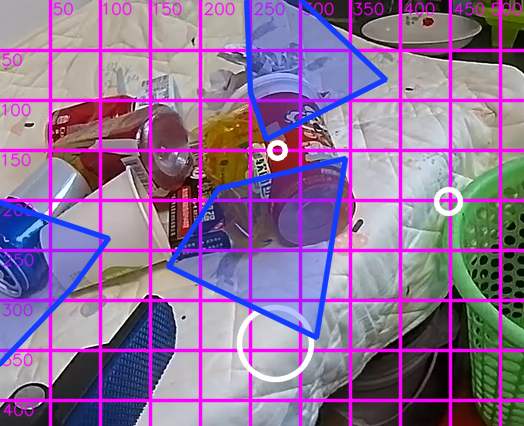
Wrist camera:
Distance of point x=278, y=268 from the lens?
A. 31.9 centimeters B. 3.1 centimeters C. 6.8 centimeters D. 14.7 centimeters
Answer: A.
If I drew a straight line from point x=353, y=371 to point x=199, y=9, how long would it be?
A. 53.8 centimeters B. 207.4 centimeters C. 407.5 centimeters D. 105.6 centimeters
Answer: A.
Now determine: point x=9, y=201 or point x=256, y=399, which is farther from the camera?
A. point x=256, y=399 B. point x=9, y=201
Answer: B.
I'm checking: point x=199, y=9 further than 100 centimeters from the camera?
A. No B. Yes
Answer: A.
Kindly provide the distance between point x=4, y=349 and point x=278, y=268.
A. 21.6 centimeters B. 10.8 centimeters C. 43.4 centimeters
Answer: A.
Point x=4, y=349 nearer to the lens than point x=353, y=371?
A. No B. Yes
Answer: B.
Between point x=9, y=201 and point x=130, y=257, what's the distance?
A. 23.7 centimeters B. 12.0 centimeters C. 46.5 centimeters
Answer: B.
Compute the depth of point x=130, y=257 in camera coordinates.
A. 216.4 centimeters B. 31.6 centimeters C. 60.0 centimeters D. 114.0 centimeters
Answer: B.
